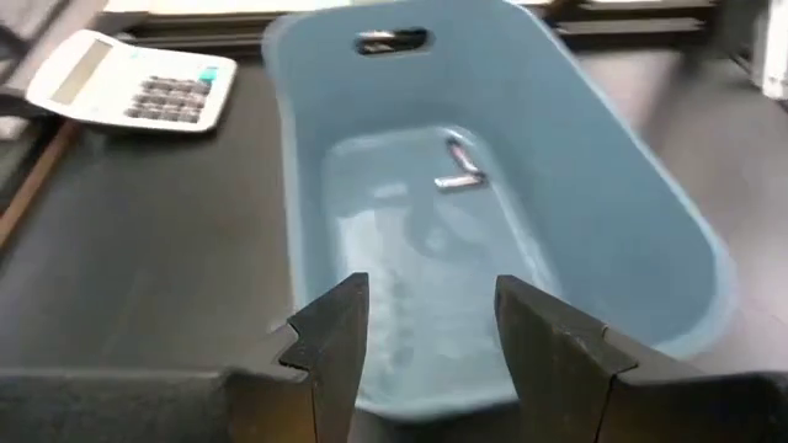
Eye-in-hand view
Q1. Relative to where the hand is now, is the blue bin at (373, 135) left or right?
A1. left

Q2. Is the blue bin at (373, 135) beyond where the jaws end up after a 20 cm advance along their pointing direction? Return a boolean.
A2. True

